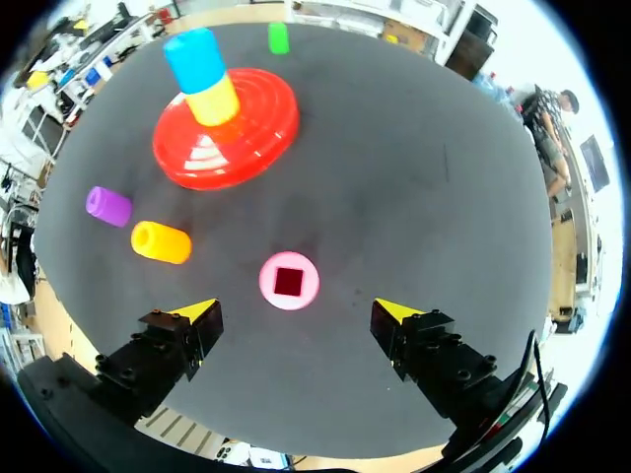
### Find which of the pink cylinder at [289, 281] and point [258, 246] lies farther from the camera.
point [258, 246]

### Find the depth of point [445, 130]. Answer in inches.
8.4 in

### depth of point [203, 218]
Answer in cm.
18.3 cm

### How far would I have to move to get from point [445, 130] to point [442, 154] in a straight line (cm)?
4.9 cm

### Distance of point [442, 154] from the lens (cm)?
20.3 cm

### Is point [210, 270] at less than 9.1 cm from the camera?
no

